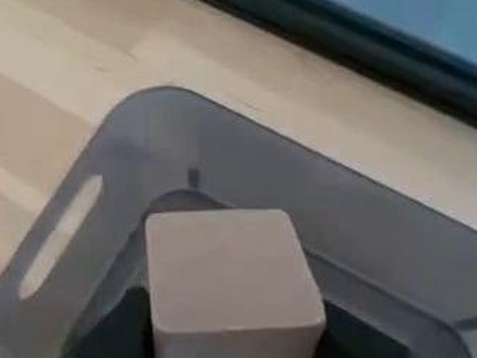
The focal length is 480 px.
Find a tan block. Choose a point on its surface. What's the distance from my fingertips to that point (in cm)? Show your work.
Where the fingertips would meet: pixel (215, 314), depth ≈ 10.9 cm
Tan block: pixel (228, 326), depth ≈ 8.1 cm
Ahead = object depth − fingertip depth = 8.1 − 10.9 = -2.8 cm
Right of the fingertips ≈ -0.1 cm
Down from the fingertips ≈ -0.3 cm
Distance = √(ahead² + right² + down²) = √((-2.8)² + (-0.1)² + (-0.3)²) = 2.8 cm
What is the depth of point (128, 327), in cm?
8.6
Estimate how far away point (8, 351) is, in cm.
23.3
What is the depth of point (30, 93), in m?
0.271
